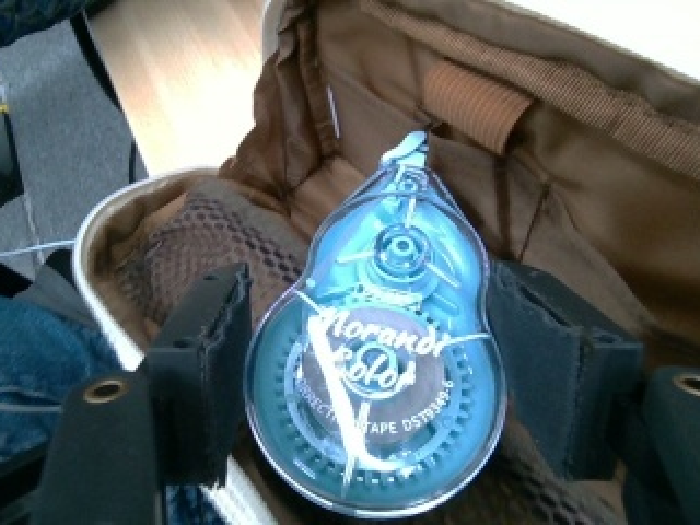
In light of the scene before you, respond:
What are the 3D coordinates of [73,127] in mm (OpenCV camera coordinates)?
(-726, -353, 1212)

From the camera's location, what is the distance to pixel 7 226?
116.8 cm

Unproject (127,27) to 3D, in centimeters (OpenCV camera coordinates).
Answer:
(-13.6, -14.4, 28.4)

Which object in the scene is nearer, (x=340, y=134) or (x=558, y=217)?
(x=558, y=217)

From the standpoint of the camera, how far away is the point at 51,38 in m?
1.35

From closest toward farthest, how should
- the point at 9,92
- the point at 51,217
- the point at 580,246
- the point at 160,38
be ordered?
the point at 580,246, the point at 160,38, the point at 51,217, the point at 9,92

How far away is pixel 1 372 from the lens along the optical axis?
0.673 feet

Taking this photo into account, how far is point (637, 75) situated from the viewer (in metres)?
0.09

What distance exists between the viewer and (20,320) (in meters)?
0.24

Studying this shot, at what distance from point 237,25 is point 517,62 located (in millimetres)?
207

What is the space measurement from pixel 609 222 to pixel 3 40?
32.2 cm

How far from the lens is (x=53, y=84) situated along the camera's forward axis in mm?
1283

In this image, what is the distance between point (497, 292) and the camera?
0.09 metres

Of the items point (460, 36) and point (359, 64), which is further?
point (359, 64)

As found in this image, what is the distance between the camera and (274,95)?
6.50 inches

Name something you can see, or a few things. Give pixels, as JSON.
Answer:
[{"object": "brown mesh pocket", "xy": [206, 252]}, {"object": "clear blue correction tape dispenser", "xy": [381, 362]}]

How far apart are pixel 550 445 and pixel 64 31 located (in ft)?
5.53

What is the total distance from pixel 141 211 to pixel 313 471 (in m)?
0.11
